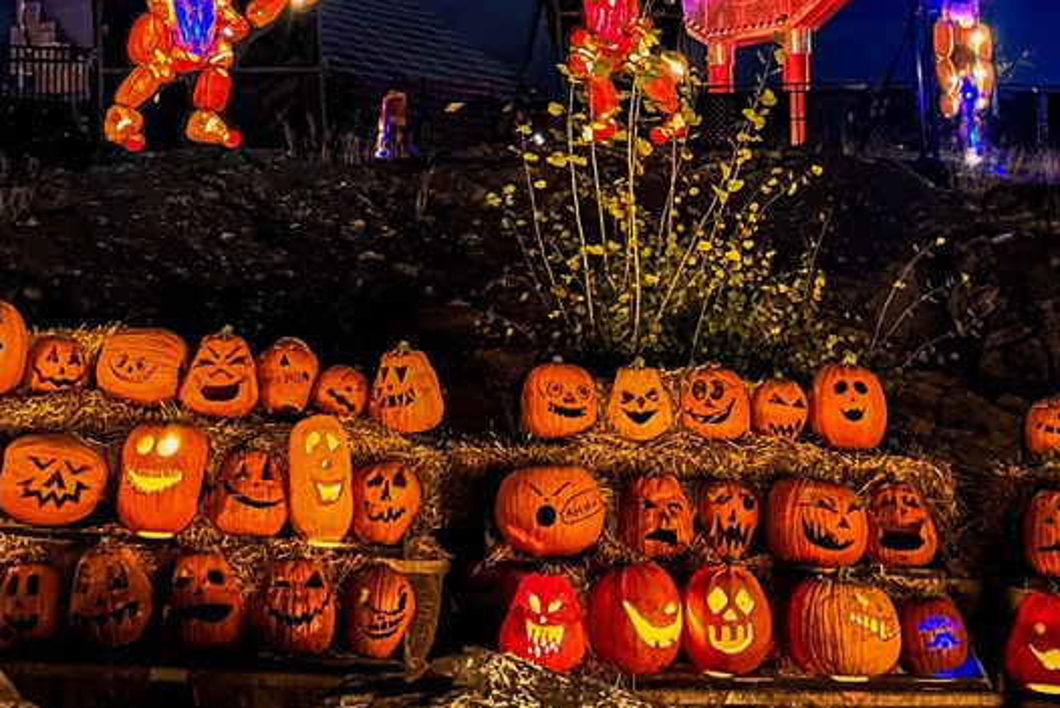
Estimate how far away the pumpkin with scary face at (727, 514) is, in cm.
528.5
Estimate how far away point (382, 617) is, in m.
4.79
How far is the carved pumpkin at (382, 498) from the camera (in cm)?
514.8
